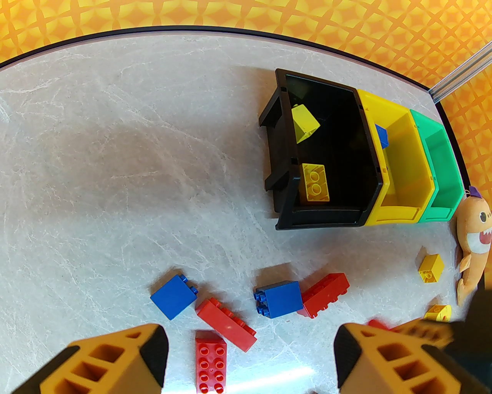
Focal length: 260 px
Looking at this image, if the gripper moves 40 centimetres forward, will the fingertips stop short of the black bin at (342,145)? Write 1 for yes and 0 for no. 0
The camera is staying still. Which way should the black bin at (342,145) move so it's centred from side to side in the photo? left
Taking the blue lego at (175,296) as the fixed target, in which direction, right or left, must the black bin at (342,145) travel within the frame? left
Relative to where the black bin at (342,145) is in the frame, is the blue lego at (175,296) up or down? down
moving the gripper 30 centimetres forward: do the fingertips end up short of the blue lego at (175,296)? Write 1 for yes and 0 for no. 0
